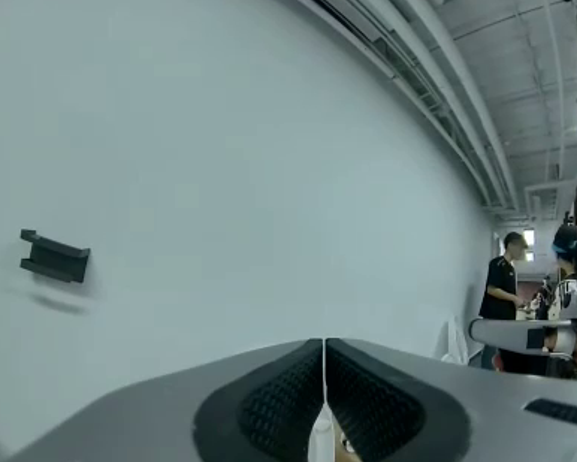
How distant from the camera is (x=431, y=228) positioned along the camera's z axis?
4.636 ft

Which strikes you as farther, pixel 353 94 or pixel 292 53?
pixel 353 94

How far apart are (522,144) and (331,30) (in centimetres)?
228.9

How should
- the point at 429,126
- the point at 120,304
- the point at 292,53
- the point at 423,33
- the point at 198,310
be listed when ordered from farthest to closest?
the point at 429,126, the point at 423,33, the point at 292,53, the point at 198,310, the point at 120,304

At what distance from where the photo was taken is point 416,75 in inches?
47.41

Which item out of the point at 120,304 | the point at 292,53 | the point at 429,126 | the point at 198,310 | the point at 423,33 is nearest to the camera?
the point at 120,304

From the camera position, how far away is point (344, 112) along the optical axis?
3.373 feet

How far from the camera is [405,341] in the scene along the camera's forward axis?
3.789 ft

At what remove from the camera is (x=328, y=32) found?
102.7 cm

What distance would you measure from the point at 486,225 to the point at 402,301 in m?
2.384

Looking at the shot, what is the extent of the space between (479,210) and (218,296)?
9.776ft

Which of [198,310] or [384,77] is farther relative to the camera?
[384,77]

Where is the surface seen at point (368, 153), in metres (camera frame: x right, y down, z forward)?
(0.412, -0.412, 1.096)

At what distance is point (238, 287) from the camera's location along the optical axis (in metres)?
0.712

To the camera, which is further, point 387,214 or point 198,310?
point 387,214

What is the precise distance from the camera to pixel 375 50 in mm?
1158

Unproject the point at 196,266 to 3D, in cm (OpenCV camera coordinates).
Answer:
(-27.3, 10.5, 65.3)

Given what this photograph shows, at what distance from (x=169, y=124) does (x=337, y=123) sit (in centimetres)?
72.3

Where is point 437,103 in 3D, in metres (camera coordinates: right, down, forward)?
(1.104, -0.985, 1.358)

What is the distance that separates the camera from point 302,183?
86.7cm

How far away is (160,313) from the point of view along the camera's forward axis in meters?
0.591

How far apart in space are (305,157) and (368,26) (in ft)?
3.283

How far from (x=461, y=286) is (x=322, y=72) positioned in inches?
80.48
